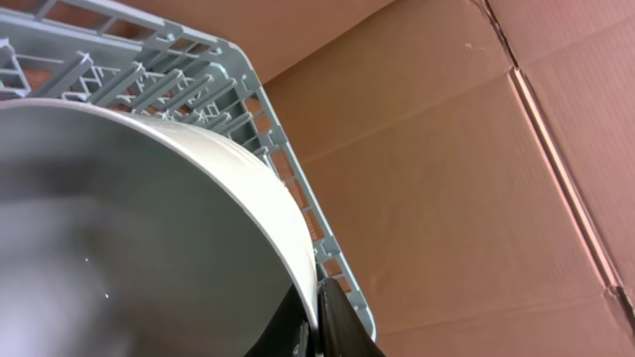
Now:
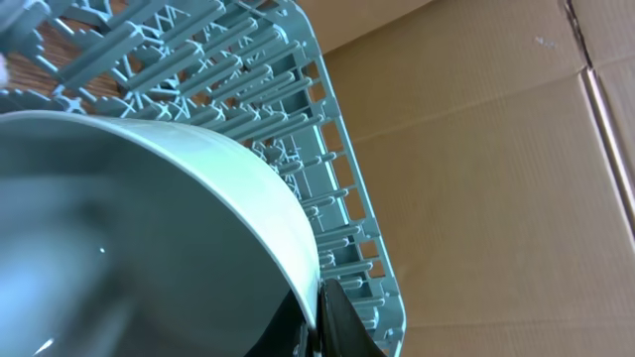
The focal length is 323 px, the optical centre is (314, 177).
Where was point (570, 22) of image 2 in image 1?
[493, 26]
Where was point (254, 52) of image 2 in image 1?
[195, 92]
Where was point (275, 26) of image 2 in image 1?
[212, 64]
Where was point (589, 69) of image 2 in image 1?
[516, 69]
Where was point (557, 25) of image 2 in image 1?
[482, 30]
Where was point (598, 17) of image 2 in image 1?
[516, 20]
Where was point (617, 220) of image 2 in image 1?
[560, 206]
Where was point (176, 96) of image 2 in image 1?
hidden
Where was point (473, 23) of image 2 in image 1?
[408, 34]
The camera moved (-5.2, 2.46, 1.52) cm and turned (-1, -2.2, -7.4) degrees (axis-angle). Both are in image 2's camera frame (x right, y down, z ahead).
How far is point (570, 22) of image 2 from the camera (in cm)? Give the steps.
Same point in image 1: (493, 26)
Lens distortion: small
With the camera's turn undone = (493, 26) rotated by (1, 2.2, 7.4) degrees = (530, 41)
Shift in x = 530 − 570 = -40 px
Pixels from centre = 530 − 314 = 216 px
Depth = (focal length × move right − pixels from centre × move ahead) / shift = (323 × (-5.2) − 216 × 1.52) / (-40) = (-1679.6 − 328.32) / (-40) = -2007.92 / (-40) = 50.2 cm
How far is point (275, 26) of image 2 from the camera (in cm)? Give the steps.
Same point in image 1: (212, 64)
Lens distortion: small
With the camera's turn undone = (212, 64) rotated by (1, 2.2, 7.4) degrees = (240, 47)
Shift in x = 240 − 275 = -35 px
Pixels from centre = 240 − 314 = -74 px
Depth = (focal length × move right − pixels from centre × move ahead) / shift = (323 × (-5.2) − (-74) × 1.52) / (-35) = (-1679.6 − (-112.48)) / (-35) = -1567.12 / (-35) = 44.8 cm
